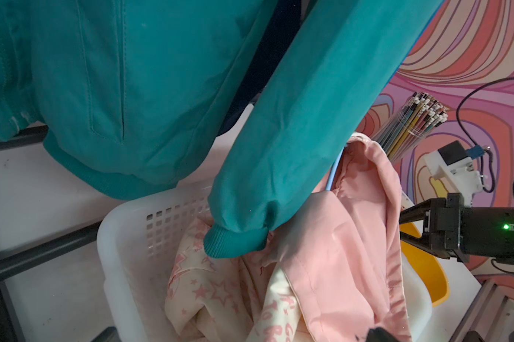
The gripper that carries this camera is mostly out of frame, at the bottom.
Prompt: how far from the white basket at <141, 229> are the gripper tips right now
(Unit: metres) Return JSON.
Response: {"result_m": 0.193}

